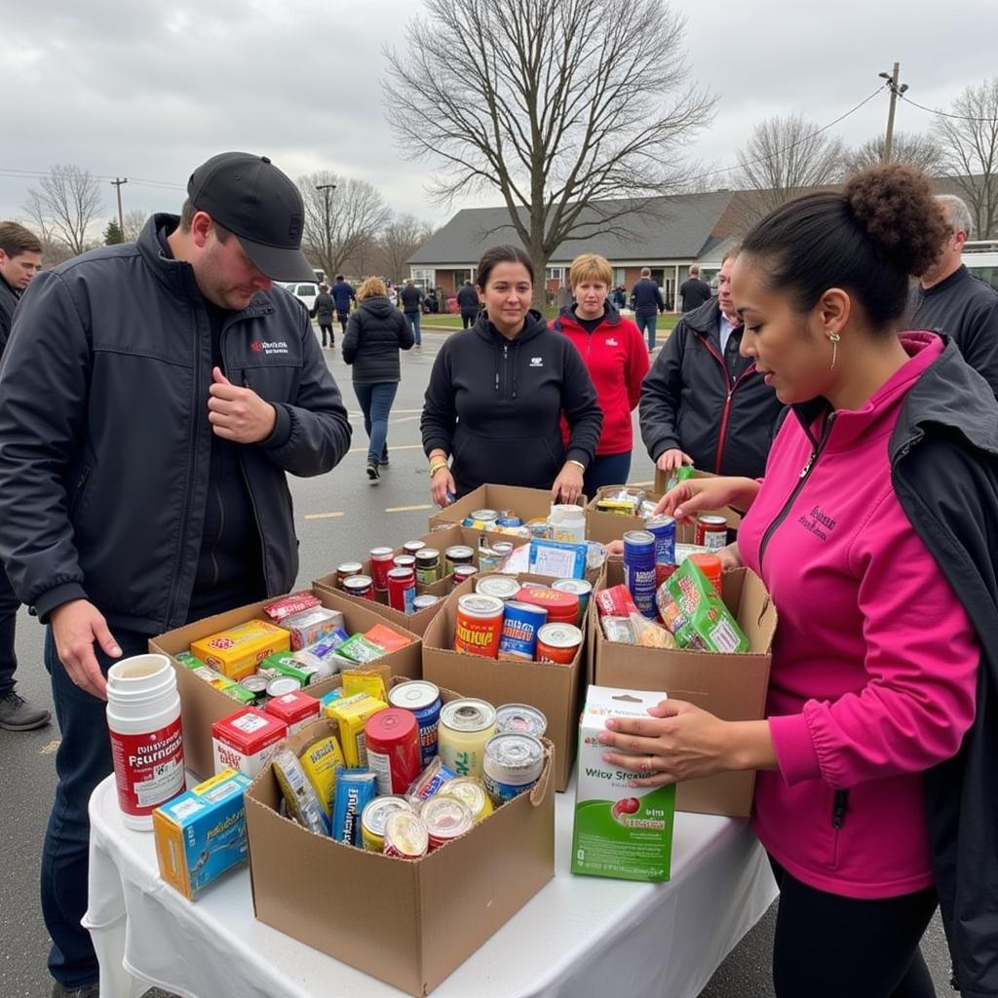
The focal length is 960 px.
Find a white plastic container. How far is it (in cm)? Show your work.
Pixel: (146, 737)
Edges: (141, 655), (148, 830)
Apparent size = sqrt((148 - 141)**2 + (830 - 655)**2) = 175 px
True size ~ 22.6 cm
Distance from the camera = focal length * true size / apparent size = 960 * 22.6 / 175 = 124.0 cm
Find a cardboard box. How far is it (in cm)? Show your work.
Pixel: (222, 706)
Edges: (180, 696), (399, 626)
Apparent size = sqrt((399 - 180)**2 + (696 - 626)**2) = 230 px
True size ~ 32.5 cm
Distance from the camera = focal length * true size / apparent size = 960 * 32.5 / 230 = 135.7 cm
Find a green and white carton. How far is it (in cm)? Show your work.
Pixel: (618, 805)
Edges: (606, 688), (628, 879)
Apparent size = sqrt((628 - 606)**2 + (879 - 688)**2) = 192 px
True size ~ 23.5 cm
Distance from the camera = focal length * true size / apparent size = 960 * 23.5 / 192 = 117.5 cm
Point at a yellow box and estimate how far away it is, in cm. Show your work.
Pixel: (242, 647)
Edges: (195, 657), (290, 635)
Apparent size = sqrt((290 - 195)**2 + (657 - 635)**2) = 98 px
True size ~ 14.9 cm
Distance from the camera = focal length * true size / apparent size = 960 * 14.9 / 98 = 146.0 cm
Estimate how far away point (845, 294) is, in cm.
115.9
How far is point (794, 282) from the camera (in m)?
1.18
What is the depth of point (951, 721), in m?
1.05
